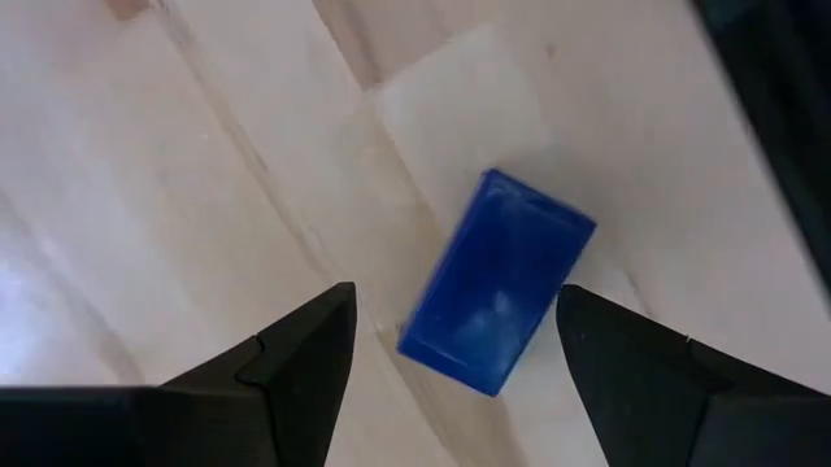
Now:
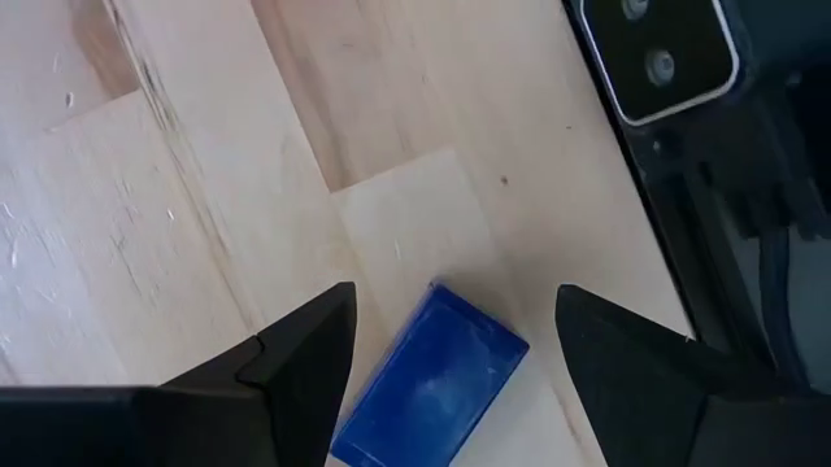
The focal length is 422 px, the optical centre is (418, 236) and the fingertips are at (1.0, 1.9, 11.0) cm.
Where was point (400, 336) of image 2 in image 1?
[456, 231]
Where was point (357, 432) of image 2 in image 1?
[424, 327]
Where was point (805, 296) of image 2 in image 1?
out of view
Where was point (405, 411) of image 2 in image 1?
[468, 307]
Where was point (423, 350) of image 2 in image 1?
[480, 247]
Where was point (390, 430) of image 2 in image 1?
[455, 325]
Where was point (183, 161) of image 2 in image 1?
[208, 79]
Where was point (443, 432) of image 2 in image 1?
[504, 332]
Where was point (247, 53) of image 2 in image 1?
out of view
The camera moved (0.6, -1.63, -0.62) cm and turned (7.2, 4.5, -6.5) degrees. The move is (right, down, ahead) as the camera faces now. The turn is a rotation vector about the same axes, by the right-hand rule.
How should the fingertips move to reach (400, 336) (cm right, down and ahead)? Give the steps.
In image 1: (456, 231)
Lens distortion: small
Corrected for the turn = (456, 231) rotated by (-7.2, -4.5, 6.5) degrees = (420, 287)
Shift in y = 287 - 336 = -49 px
Pixels from centre = 287 - 236 = 51 px
Depth = (focal length * move down - pixels from centre * move ahead) / shift = (422 * (-1.63) - 51 * (-0.62)) / (-49) = (-687.86 - (-31.62)) / (-49) = -656.24 / (-49) = 13.4 cm
Right of the camera = (x - centre x) * depth / focal length = (400 - 418) * 13.4 / 422 = -0.6 cm
Down from the camera = (y - centre y) * depth / focal length = (336 - 236) * 13.4 / 422 = 3.2 cm
From the fingertips = (right, down, depth) - fingertips = (-0.6, 3.2, 13.4) - (1.0, 1.9, 11.0) = (-1.6, 1.3, 2.4) cm
Between the fingers? no
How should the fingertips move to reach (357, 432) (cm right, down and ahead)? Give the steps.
In image 1: (424, 327)
Lens distortion: small
Corrected for the turn = (424, 327) rotated by (-7.2, -4.5, 6.5) degrees = (377, 383)
Shift in y = 383 - 432 = -49 px
Pixels from centre = 383 - 236 = 147 px
Depth = (focal length * move down - pixels from centre * move ahead) / shift = (422 * (-1.63) - 147 * (-0.62)) / (-49) = (-687.86 - (-91.14)) / (-49) = -596.72 / (-49) = 12.2 cm
Right of the camera = (x - centre x) * depth / focal length = (357 - 418) * 12.2 / 422 = -1.8 cm
Down from the camera = (y - centre y) * depth / focal length = (432 - 236) * 12.2 / 422 = 5.7 cm
From the fingertips = (right, down, depth) - fingertips = (-1.8, 5.7, 12.2) - (1.0, 1.9, 11.0) = (-2.8, 3.8, 1.2) cm
Between the fingers? no
